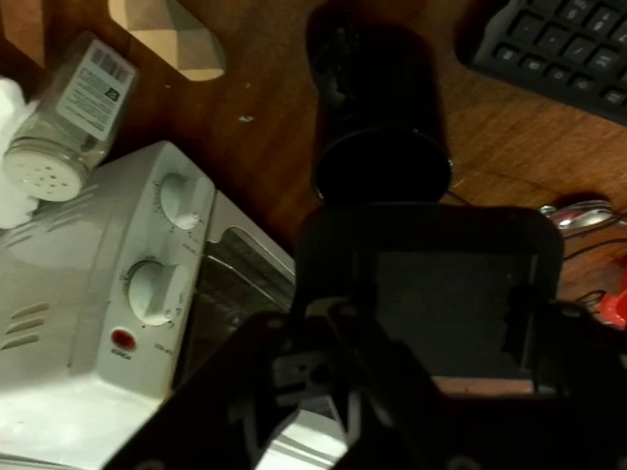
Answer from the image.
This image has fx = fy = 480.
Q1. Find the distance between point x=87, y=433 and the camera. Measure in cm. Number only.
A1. 34.4

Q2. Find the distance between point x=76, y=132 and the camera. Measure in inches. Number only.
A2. 10.9

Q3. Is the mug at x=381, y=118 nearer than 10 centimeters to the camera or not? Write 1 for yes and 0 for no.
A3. 0

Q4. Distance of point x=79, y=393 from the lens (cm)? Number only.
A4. 27.4

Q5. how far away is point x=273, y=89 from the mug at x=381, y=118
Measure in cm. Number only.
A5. 12.1

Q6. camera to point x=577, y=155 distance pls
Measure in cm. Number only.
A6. 37.5

